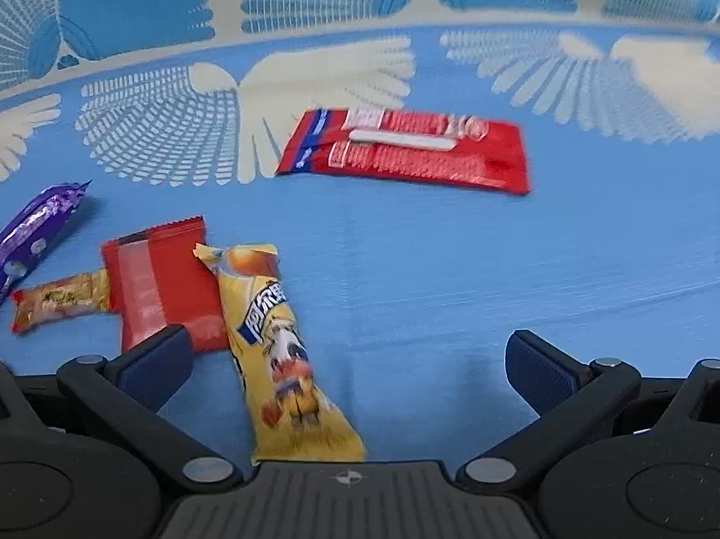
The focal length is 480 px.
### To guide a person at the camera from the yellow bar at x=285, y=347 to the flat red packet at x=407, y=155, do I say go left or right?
right

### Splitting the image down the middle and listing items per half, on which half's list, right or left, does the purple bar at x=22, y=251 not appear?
right

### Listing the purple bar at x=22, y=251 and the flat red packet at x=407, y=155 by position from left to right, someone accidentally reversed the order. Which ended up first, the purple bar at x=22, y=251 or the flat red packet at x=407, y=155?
the flat red packet

